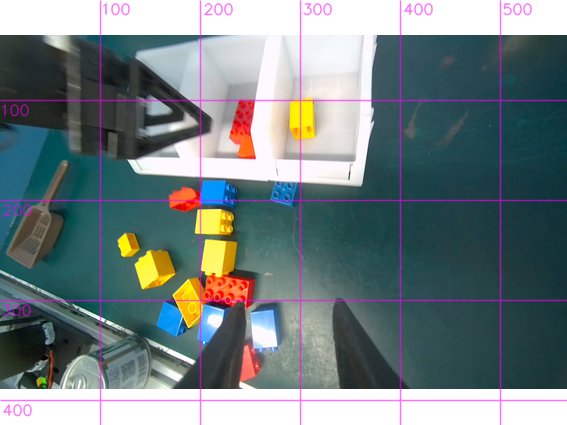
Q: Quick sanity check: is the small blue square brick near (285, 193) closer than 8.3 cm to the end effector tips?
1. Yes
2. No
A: 2
